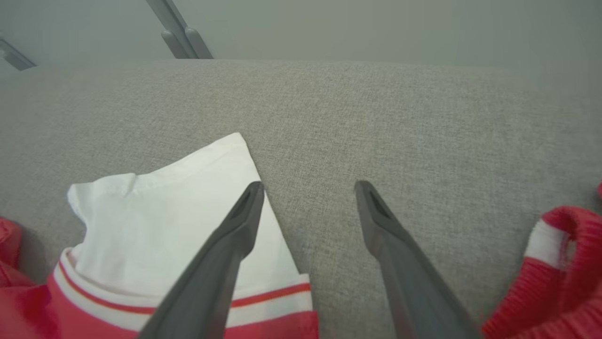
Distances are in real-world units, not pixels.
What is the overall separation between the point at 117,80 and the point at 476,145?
0.342 metres

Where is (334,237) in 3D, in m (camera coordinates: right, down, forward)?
(0.020, 0.039, 0.129)

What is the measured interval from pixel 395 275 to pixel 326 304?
0.060 m

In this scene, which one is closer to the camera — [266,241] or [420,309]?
[420,309]

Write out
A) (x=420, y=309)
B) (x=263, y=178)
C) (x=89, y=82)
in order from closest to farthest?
(x=420, y=309) < (x=263, y=178) < (x=89, y=82)

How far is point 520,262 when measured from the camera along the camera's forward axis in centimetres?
10.8

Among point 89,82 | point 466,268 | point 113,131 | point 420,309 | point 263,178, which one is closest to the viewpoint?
point 420,309

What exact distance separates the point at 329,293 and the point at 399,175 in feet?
0.256

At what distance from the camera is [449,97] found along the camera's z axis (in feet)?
0.551

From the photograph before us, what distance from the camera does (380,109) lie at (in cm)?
17.1

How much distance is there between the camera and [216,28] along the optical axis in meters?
0.537

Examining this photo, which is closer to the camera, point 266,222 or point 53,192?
point 266,222

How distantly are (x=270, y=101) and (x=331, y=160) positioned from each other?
7.7 centimetres

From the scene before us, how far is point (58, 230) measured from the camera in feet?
0.527

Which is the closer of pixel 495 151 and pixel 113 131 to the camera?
pixel 495 151

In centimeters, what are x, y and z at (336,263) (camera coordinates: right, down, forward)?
(2.0, 5.1, 12.2)

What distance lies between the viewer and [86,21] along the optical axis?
2.040 ft

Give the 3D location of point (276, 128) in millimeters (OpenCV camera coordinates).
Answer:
(-17, -30, 177)

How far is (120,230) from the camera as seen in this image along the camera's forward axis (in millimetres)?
141

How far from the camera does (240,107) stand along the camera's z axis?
0.640 ft

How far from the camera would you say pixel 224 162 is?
0.544 feet

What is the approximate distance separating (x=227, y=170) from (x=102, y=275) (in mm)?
91

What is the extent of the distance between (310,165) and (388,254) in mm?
89
